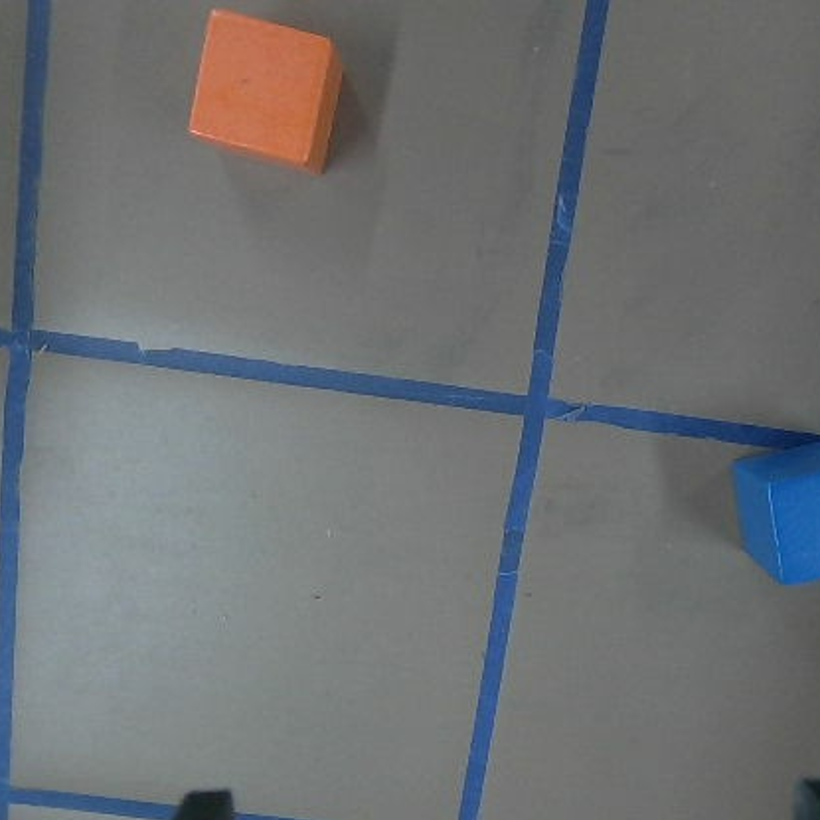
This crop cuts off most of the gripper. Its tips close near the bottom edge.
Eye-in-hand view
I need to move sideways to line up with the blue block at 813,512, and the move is 15.0 centimetres to the right.
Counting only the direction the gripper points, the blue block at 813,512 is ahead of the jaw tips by 24.5 centimetres.
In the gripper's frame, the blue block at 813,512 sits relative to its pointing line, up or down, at 1.4 centimetres up.
